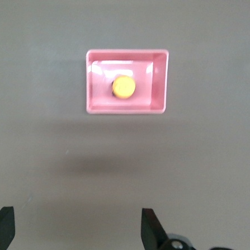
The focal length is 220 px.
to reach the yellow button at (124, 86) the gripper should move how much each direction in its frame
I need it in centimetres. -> Right 6.5 cm, up 11.7 cm and forward 22.2 cm.
